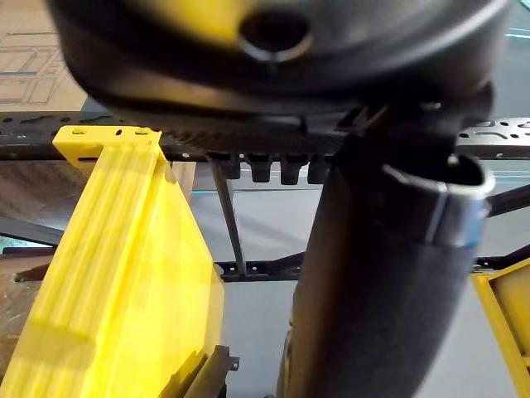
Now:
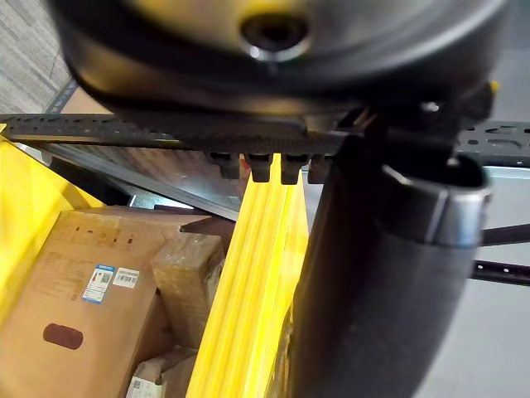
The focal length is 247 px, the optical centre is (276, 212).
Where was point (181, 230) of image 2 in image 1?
[19, 280]
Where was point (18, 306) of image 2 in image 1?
out of view
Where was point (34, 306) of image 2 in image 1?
out of view
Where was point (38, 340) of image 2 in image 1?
out of view
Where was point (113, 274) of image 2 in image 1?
out of view
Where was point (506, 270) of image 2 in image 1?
hidden
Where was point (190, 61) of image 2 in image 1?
on the gripper
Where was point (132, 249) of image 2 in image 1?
out of view
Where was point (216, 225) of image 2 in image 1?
hidden
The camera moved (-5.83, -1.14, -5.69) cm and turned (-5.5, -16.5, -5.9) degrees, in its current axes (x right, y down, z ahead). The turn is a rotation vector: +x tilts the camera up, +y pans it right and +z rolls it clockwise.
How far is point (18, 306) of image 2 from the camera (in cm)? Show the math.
In image 1: out of view, so can't triangulate
Estimated depth ≈ 45.7 cm
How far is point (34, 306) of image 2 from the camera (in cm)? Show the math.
In image 1: out of view, so can't triangulate
Estimated depth ≈ 45.2 cm
